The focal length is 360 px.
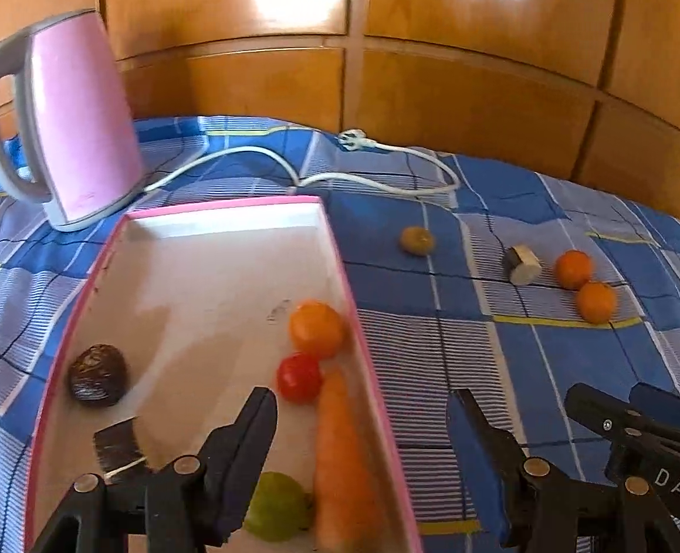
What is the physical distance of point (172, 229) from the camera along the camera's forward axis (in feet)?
1.00

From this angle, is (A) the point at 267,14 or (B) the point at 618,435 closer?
(B) the point at 618,435

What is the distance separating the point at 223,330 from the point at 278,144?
31.5 cm

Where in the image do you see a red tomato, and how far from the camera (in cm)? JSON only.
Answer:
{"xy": [299, 378], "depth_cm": 18.0}

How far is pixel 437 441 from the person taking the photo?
17.8 cm

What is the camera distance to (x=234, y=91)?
0.45m

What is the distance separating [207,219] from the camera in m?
0.31

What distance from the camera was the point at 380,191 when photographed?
0.36m

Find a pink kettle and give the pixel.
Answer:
(64, 120)

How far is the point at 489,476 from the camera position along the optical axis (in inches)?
2.74

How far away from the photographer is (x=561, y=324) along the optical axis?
0.26m

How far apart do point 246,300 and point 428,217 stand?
0.19 m

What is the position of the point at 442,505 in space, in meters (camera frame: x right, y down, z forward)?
(0.051, 0.115, 0.150)

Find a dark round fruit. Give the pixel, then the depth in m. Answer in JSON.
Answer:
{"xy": [98, 376], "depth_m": 0.168}

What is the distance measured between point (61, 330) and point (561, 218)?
0.51 meters

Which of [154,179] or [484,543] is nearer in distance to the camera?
[484,543]

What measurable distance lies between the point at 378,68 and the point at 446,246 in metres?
0.28

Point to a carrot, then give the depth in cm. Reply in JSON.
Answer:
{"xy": [343, 472], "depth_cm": 14.2}

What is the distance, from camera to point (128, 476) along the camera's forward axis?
12.6 cm

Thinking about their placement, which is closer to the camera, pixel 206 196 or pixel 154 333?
pixel 154 333

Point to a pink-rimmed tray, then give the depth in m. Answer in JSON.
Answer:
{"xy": [226, 292], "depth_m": 0.259}

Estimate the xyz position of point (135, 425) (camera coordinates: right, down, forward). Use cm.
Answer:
(-9.9, 6.9, 14.2)

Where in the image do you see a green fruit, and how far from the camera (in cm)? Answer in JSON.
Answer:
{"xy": [278, 507], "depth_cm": 12.6}
